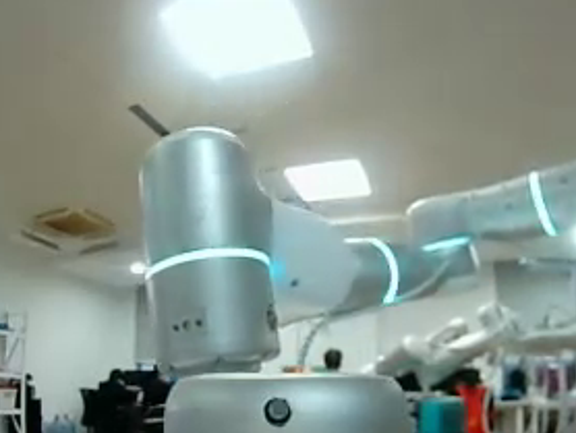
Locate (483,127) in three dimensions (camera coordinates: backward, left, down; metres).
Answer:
(-2.788, -1.319, -0.672)

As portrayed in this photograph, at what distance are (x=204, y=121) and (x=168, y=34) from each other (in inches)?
32.29

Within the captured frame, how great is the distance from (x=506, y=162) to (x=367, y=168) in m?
1.112

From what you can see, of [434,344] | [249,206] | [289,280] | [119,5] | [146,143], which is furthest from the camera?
[146,143]

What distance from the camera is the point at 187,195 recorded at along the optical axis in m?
0.322

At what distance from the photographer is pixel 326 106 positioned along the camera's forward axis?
2.727 m

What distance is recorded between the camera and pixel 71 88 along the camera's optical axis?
7.787 ft

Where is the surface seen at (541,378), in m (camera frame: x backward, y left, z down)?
(-3.946, -2.773, 1.607)

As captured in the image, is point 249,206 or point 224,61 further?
point 224,61

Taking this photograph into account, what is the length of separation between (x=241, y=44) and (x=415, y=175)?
1936 millimetres

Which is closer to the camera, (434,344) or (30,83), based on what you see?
(434,344)

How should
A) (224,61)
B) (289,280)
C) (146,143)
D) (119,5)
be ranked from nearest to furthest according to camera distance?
(289,280) → (119,5) → (224,61) → (146,143)

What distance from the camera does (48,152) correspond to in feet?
9.795

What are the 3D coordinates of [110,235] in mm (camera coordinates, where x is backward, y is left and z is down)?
(-4636, 1967, 138)

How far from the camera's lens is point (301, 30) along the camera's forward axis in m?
2.029

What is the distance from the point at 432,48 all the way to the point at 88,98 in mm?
2000

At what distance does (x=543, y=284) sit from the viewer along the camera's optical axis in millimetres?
4509

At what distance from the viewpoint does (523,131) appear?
2748 millimetres

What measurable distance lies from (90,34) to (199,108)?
0.897 metres

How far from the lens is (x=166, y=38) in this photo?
2109 millimetres

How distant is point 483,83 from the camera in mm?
2372

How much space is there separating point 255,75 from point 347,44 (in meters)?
0.548

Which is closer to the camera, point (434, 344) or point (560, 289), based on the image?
point (434, 344)
